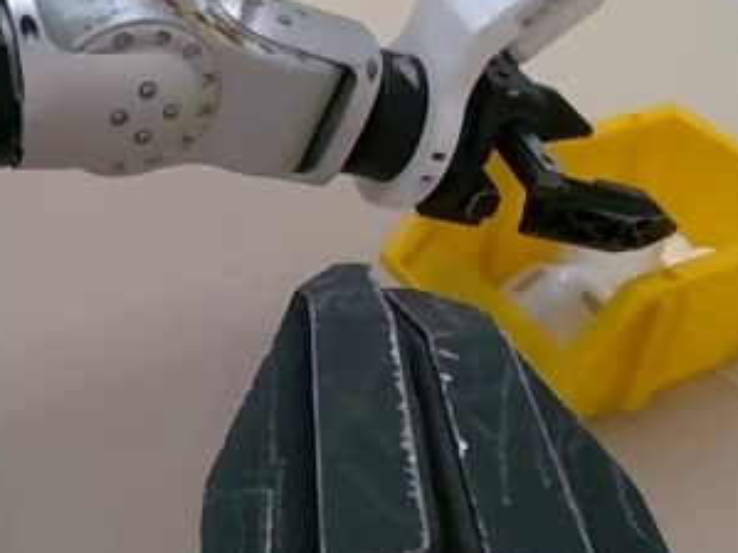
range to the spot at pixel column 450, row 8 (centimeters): 35
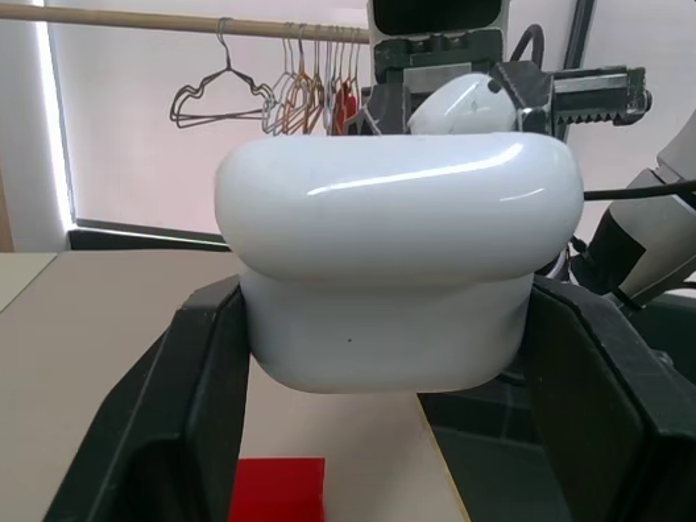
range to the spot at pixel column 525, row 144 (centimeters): 8
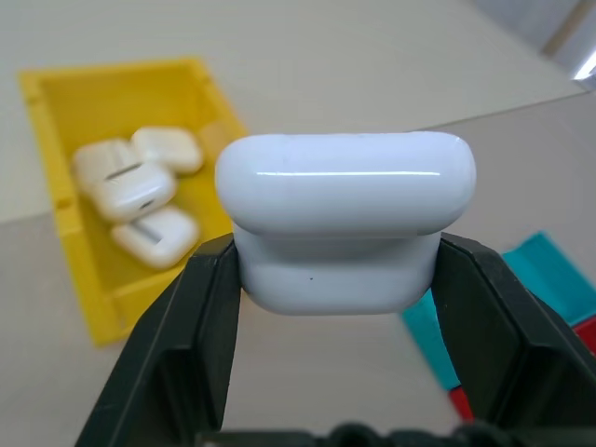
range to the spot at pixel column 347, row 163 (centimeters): 7
